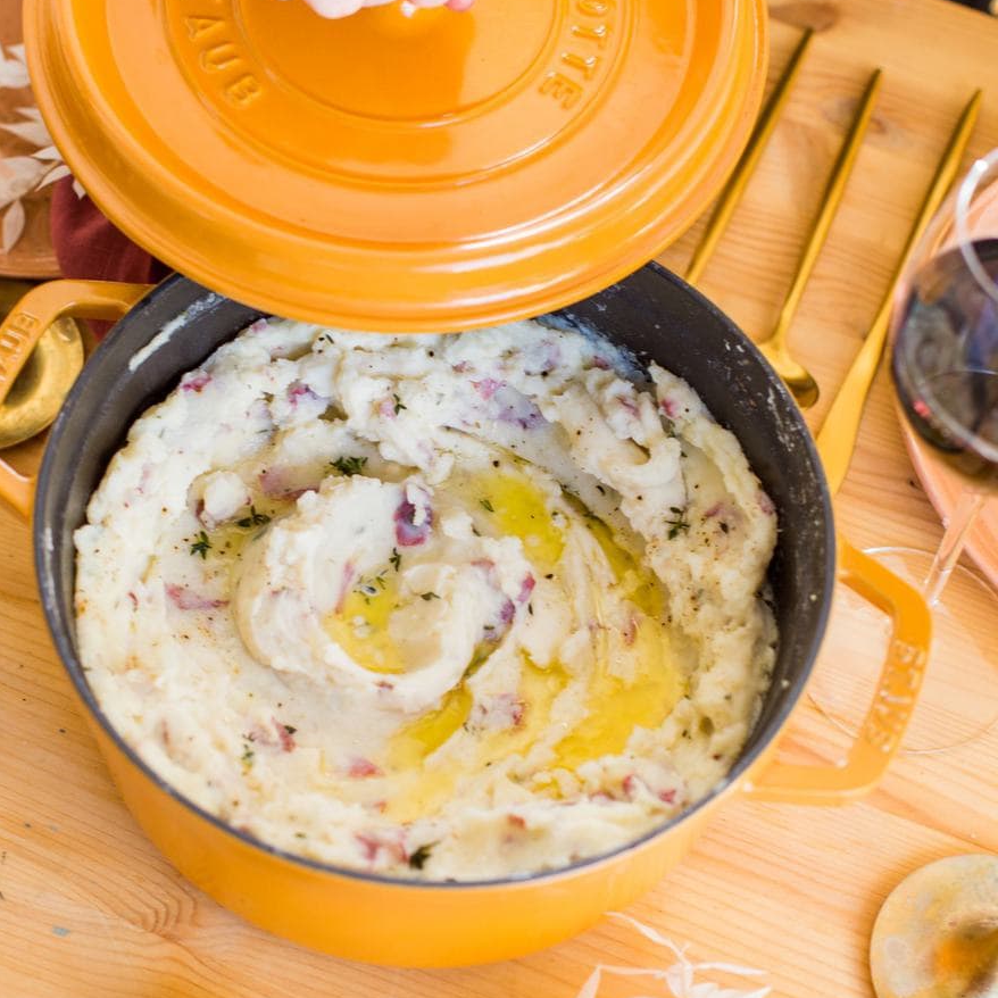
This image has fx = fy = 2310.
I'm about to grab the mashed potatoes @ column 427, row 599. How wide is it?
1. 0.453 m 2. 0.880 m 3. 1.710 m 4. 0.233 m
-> 4
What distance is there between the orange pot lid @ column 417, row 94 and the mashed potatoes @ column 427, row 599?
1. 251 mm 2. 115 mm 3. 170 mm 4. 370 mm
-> 3
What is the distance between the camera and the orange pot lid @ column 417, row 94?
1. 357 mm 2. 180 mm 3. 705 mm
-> 3
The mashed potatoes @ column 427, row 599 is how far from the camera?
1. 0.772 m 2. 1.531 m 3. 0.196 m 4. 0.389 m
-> 1
